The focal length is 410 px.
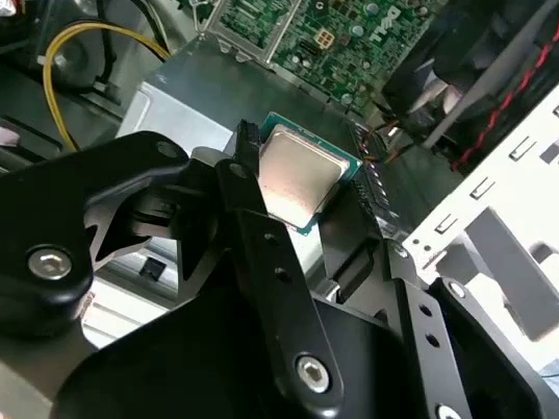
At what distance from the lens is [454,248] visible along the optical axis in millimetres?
402

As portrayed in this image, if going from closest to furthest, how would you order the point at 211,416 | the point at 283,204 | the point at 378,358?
the point at 211,416
the point at 378,358
the point at 283,204

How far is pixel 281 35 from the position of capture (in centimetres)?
29.3

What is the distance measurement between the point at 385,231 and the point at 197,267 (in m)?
0.128

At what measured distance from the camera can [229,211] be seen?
94mm

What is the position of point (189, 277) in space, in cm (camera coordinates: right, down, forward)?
(-2.3, 1.7, 10.4)

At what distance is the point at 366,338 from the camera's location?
0.283ft

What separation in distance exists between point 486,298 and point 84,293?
451 millimetres

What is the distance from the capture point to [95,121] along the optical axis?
324mm

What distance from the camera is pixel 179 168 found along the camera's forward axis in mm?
102

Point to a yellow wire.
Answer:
(49, 78)

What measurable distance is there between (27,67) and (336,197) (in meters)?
0.290

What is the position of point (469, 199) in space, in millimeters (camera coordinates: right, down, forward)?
(83, -4, 182)

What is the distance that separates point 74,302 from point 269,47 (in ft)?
0.832

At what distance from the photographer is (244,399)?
62mm

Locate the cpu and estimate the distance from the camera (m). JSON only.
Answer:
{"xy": [298, 175], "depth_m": 0.148}

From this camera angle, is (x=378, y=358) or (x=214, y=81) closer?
(x=378, y=358)

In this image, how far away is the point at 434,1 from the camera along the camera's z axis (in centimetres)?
28.0

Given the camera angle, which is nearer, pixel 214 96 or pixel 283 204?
pixel 283 204
